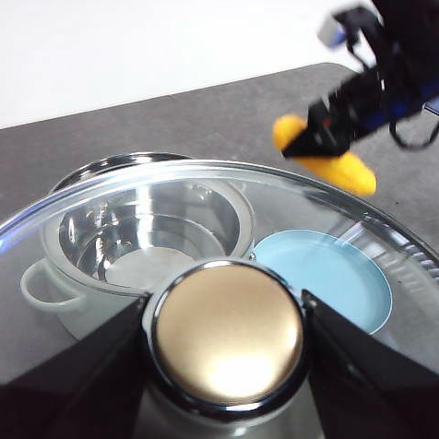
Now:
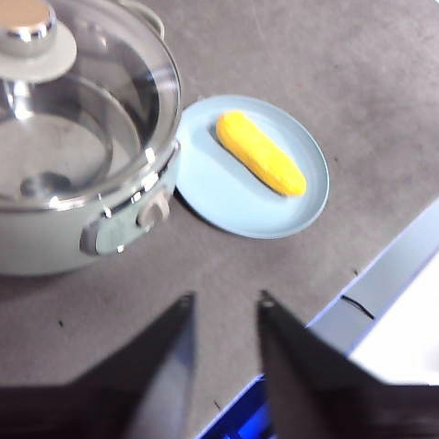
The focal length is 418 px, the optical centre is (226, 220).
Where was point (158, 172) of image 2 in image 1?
hidden
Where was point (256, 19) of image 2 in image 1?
hidden
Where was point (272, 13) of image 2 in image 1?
hidden
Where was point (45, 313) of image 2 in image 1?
hidden
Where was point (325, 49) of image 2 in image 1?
[385, 190]
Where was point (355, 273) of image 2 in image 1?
hidden
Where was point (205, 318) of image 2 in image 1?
hidden
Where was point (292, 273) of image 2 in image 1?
hidden
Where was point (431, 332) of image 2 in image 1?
out of view
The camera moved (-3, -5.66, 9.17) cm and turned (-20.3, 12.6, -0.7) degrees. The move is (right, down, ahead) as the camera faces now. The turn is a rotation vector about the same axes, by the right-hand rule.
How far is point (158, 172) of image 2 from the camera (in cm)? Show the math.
Same point in image 1: hidden, so can't triangulate
Depth by eye ≈ 33.8 cm
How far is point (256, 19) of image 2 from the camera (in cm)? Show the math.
Same point in image 1: hidden, so can't triangulate
Depth by eye ≈ 65.2 cm
